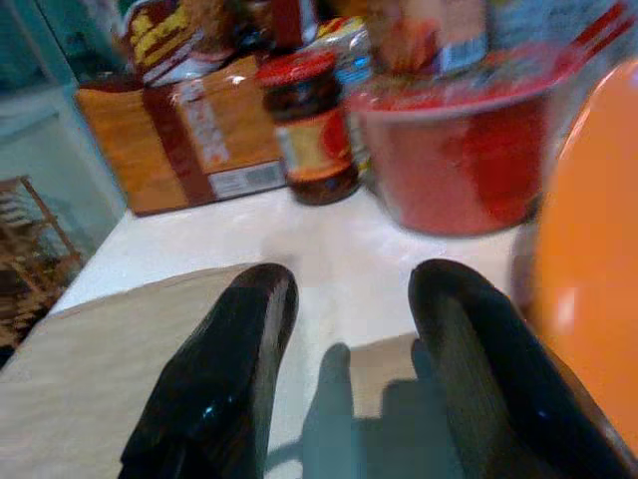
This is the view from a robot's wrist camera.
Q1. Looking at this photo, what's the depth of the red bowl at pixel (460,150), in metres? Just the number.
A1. 0.22

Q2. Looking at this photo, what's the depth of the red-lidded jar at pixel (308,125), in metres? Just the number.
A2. 0.31

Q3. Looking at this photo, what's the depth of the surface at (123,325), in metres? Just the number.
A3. 0.26

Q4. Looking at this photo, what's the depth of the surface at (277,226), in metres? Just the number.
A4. 0.34

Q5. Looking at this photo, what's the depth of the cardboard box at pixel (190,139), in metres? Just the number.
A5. 0.36

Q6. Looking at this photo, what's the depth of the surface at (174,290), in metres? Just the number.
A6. 0.28

